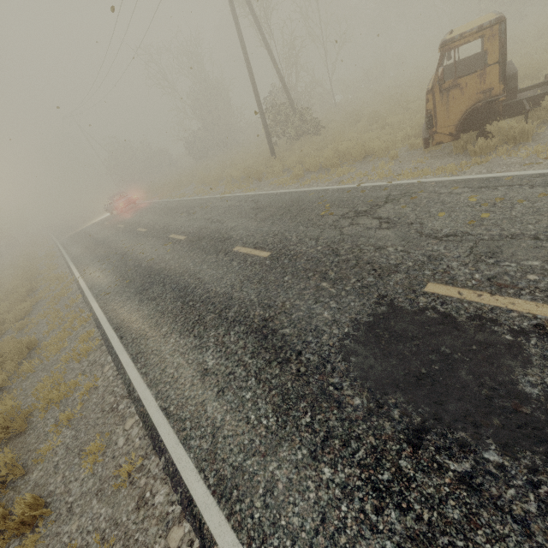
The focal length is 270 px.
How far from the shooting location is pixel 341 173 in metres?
9.62

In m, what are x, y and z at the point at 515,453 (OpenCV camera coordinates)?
(1.89, 1.41, 2.15)

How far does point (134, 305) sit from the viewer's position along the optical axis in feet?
24.2

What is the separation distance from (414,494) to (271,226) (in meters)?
6.45

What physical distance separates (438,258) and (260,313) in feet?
9.69

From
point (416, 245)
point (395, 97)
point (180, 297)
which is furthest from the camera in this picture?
point (395, 97)

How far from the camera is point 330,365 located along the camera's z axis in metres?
3.44

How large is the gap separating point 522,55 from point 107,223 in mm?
25853

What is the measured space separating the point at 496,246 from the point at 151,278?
8189 mm

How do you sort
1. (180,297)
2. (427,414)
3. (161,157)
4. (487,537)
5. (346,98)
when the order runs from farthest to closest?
(161,157) → (346,98) → (180,297) → (427,414) → (487,537)

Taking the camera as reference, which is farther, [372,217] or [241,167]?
[241,167]

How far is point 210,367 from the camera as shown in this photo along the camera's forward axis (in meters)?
4.33

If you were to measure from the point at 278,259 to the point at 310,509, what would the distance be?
4.37 metres

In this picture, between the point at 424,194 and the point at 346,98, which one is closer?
the point at 424,194

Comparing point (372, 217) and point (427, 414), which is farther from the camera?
point (372, 217)

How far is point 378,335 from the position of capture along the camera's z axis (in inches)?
137

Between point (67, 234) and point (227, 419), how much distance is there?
32.1 meters

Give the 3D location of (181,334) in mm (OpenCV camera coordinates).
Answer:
(-1826, 1187, 5387)

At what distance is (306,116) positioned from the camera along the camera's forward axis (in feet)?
52.5

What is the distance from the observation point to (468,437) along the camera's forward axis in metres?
2.34

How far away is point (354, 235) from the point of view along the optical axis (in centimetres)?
558

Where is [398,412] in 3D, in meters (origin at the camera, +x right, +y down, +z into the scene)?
(1.24, 1.37, 2.72)
